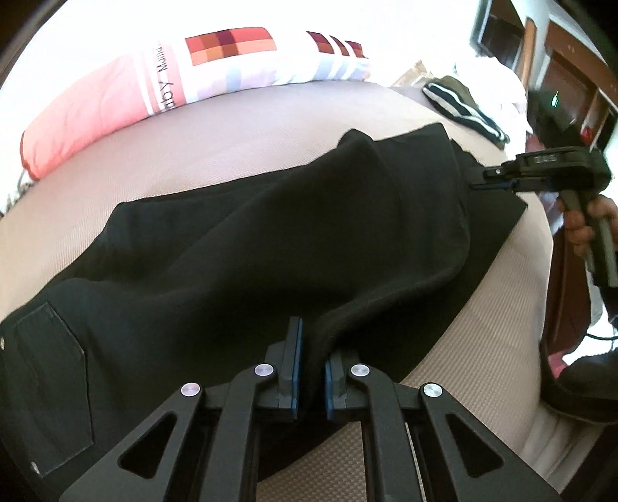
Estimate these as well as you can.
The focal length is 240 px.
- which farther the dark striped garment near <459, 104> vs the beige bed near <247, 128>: the dark striped garment
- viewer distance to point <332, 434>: 0.105 m
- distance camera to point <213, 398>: 0.062 m
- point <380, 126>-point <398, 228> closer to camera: point <398, 228>
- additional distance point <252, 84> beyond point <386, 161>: 0.137 m
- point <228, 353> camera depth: 0.112 m
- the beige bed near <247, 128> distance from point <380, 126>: 0.215 m
